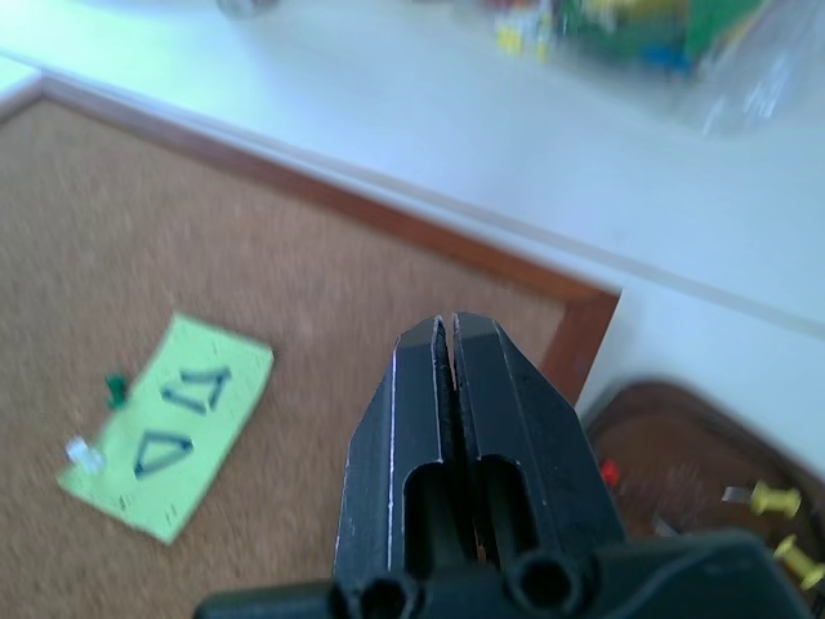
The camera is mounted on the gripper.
How long would the green note at (164, 444) be if I held it up to a ruler? Roughly is fine.
3 inches.
How far is the white pushpin from me, looking through this camera? Roughly is fine.
I'd say 7 inches.
